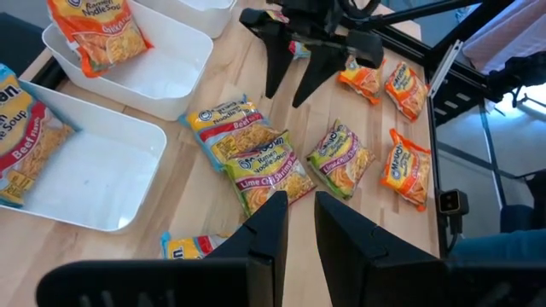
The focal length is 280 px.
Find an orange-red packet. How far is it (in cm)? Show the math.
Location: (406, 89)
Edges: (390, 75), (422, 105)
Span in the image = √((422 − 390)² + (105 − 75)²) = 44 px
True span ≈ 10.5 cm
Distance from the camera = focal length × true span / span in the image = 280 × 10.5 / 44 = 66.8 cm
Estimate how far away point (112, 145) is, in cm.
40.0
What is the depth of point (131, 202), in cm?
38.0
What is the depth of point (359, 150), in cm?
51.8
